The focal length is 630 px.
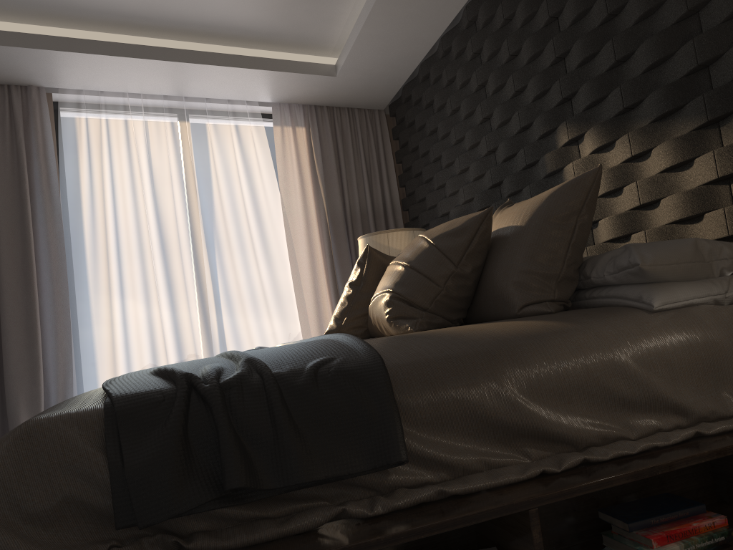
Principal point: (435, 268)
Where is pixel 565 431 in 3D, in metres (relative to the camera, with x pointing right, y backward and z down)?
(0.31, -1.49, 0.39)

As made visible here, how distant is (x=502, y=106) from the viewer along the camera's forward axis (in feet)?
11.3

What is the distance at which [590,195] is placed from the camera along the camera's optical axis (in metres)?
2.10

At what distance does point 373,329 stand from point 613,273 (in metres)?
0.99

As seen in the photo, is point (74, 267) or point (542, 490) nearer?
point (542, 490)

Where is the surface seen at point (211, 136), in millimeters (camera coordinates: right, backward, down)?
(-1647, -4628, -972)

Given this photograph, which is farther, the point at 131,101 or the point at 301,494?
the point at 131,101

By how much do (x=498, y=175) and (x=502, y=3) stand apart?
91 centimetres

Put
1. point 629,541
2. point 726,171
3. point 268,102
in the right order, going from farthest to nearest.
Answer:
point 268,102
point 726,171
point 629,541

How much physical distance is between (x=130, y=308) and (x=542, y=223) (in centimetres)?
315

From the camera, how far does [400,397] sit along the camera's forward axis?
1.40m

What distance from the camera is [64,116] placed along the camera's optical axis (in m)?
4.13

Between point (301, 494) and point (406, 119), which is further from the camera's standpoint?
point (406, 119)

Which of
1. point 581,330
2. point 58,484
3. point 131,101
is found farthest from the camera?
point 131,101

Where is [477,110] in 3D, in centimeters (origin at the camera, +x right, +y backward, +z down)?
(25, -375, -94)

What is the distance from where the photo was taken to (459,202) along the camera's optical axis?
4177 mm

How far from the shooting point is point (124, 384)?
1.35m

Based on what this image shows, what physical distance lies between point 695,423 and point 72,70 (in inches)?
159

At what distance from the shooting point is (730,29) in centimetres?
206

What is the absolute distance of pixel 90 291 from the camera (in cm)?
406

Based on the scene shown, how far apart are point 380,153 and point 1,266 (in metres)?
2.76

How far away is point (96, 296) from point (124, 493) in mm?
3330

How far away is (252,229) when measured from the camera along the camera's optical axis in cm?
469
